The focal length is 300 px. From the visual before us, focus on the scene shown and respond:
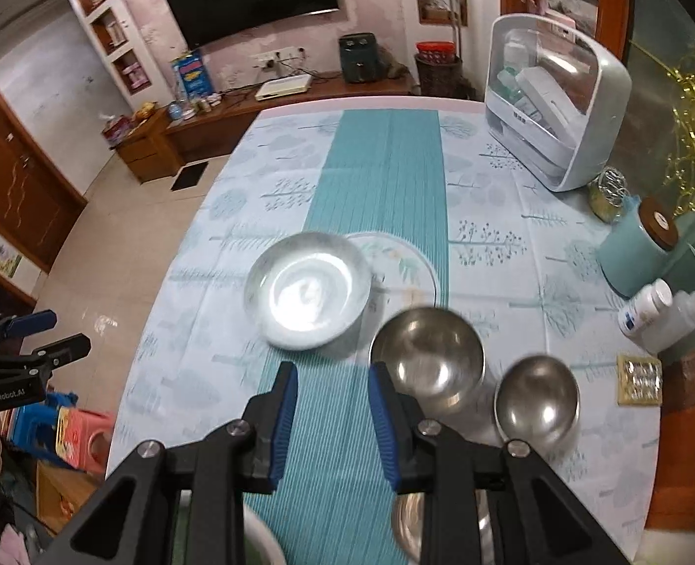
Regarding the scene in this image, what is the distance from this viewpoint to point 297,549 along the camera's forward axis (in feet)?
0.814

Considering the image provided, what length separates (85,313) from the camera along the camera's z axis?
4.956ft

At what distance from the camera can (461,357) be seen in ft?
0.985

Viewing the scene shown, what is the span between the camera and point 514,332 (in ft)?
1.137

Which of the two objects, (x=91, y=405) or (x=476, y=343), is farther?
(x=91, y=405)

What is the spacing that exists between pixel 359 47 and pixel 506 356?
66.51 inches

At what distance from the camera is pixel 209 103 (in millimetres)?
1707

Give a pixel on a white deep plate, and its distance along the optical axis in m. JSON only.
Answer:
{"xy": [309, 290], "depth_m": 0.422}

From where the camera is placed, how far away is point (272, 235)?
0.486m

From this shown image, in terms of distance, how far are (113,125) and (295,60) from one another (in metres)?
1.430

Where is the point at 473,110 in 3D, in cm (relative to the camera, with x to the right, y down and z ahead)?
(31.2, -41.8, 60.3)

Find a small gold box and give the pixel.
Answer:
(639, 378)

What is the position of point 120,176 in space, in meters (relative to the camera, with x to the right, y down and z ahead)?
(-2.309, -1.112, 2.301)

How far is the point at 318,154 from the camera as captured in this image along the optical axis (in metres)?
0.581

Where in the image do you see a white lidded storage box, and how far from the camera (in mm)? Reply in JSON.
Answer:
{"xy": [557, 99], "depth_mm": 336}

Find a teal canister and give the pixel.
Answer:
[646, 252]

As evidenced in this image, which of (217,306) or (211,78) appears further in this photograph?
(211,78)

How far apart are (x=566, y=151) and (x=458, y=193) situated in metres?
0.211

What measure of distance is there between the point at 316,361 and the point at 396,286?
145 millimetres

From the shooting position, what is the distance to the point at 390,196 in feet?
1.605

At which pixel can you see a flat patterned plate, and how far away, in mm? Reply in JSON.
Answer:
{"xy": [405, 267], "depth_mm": 418}

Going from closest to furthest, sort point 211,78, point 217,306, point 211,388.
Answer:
point 211,388 < point 217,306 < point 211,78
